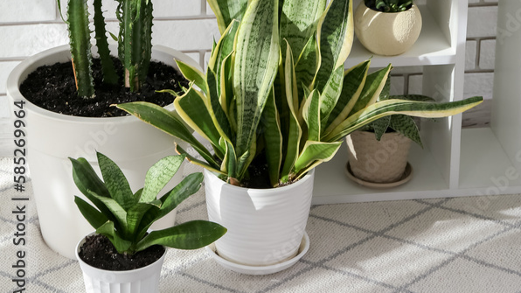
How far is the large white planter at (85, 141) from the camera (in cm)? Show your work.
Opposite edges: (14, 67), (141, 188)
True span ≈ 26.2 cm
Apparent span = √((141 − 14)² + (188 − 67)²) = 175 px
Focal length ≈ 1920 px
Depth = focal length × true span ÷ apparent span = 1920 × 26.2 ÷ 175 = 287.5 cm
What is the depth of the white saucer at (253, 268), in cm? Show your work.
Opposite edges: (210, 255), (309, 244)
True span ≈ 15.2 cm
Apparent span = √((309 − 210)² + (255 − 244)²) = 100 px
Depth = focal length × true span ÷ apparent span = 1920 × 15.2 ÷ 100 = 291.8 cm
